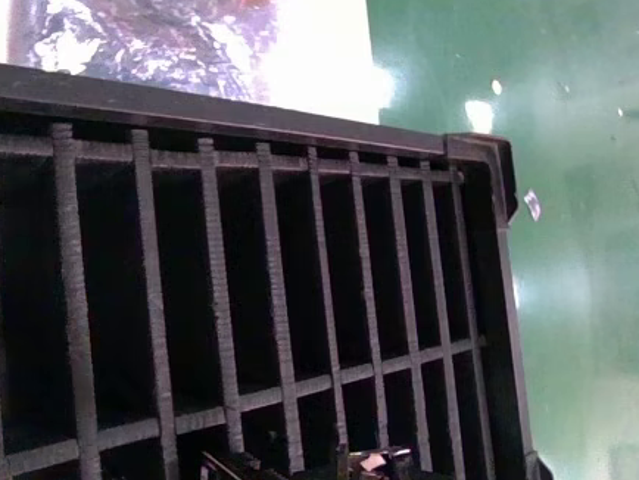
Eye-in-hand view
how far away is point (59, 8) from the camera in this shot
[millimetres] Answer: I'd estimate 372mm.
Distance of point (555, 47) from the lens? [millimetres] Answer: 2609mm from the camera.
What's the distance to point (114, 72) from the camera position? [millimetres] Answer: It's about 384mm away.
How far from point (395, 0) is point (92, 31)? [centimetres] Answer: Around 164.8cm, point to point.
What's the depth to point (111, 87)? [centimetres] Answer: Looks like 27.0cm.
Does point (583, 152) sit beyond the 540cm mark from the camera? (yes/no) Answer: No
